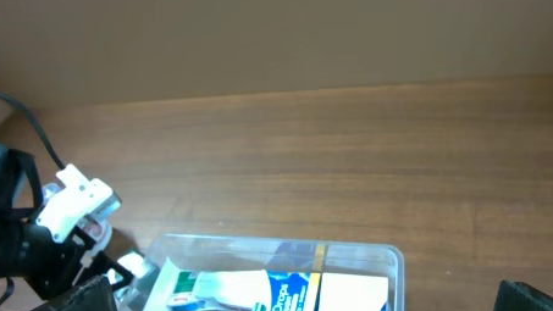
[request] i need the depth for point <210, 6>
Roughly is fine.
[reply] 0.74 meters
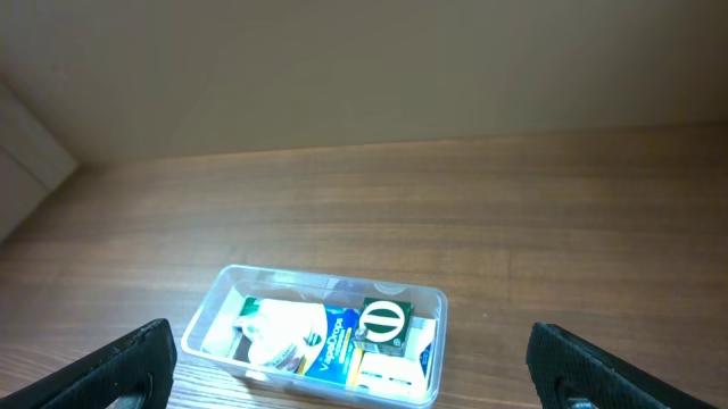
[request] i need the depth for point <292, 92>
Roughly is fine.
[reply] 0.76 meters
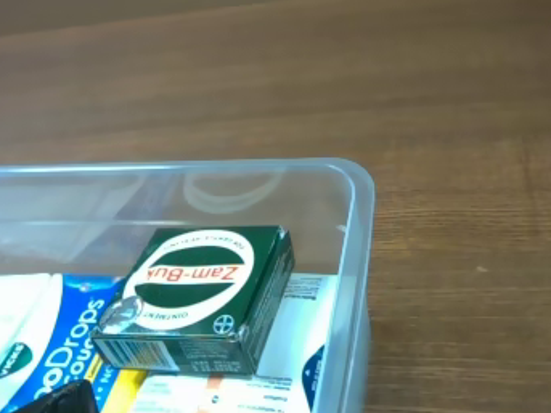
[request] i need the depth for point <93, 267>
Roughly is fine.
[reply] 0.29 meters
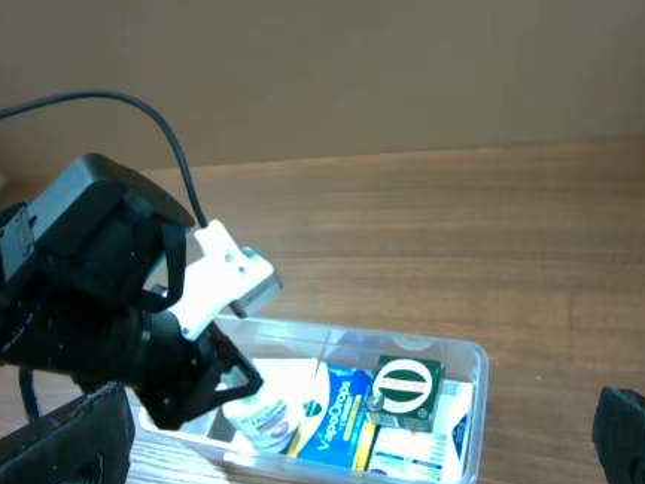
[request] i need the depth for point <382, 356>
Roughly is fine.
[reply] 0.48 meters
